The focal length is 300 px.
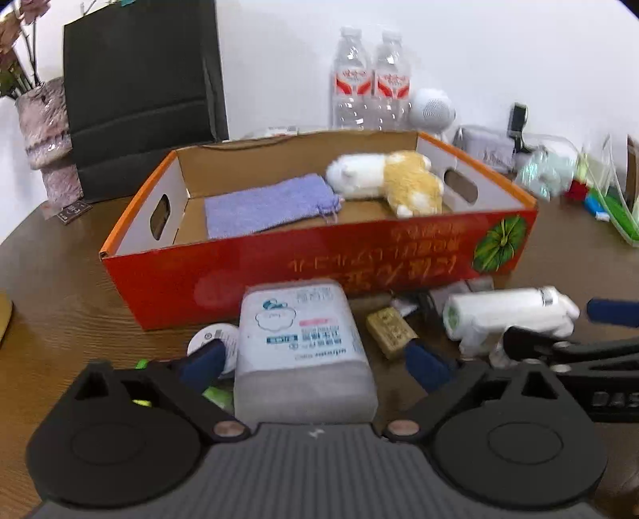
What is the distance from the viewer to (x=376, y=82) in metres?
0.395

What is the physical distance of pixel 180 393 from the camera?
7.2 centimetres

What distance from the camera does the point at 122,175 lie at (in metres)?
0.375

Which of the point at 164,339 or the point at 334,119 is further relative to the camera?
the point at 334,119

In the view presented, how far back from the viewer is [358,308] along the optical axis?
0.210 m

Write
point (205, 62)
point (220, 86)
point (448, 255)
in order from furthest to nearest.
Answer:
1. point (220, 86)
2. point (205, 62)
3. point (448, 255)

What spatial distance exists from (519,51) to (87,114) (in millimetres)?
794

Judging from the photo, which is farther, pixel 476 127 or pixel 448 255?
pixel 476 127

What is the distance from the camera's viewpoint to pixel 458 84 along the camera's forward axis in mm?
440

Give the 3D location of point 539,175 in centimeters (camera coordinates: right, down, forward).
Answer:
(36.9, -15.7, 37.9)

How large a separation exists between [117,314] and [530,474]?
27.0 centimetres

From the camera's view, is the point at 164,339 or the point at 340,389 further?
the point at 164,339

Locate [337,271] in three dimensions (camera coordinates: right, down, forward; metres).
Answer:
(0.012, 0.002, 0.189)

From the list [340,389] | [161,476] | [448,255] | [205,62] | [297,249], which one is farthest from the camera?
[205,62]

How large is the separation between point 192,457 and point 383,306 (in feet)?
0.583

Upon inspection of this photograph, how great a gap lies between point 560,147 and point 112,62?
92.5cm

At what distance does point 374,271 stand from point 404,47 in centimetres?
45.0

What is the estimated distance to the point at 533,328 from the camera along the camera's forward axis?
0.496 feet

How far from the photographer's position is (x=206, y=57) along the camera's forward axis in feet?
1.025

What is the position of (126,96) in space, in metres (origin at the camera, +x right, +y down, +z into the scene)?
(-0.274, -0.247, 0.307)

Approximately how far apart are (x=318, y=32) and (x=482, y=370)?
20.31 inches

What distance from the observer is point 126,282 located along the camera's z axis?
0.547ft

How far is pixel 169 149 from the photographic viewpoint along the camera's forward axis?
0.368 meters
